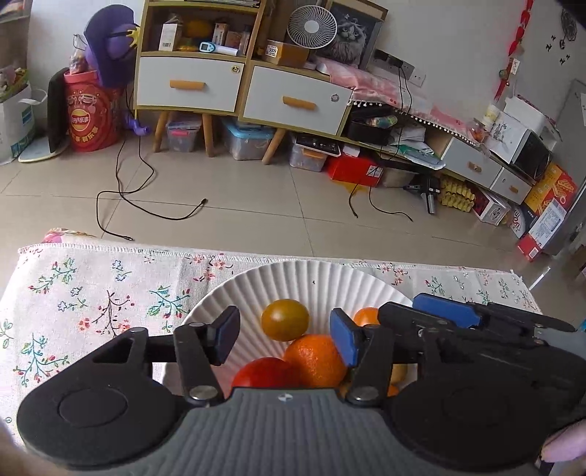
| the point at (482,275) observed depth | 33.6 centimeters |
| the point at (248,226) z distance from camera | 76.9 centimeters |
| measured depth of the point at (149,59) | 62.5 centimeters |
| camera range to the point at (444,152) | 100.8 centimeters |
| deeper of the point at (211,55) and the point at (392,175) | the point at (392,175) |
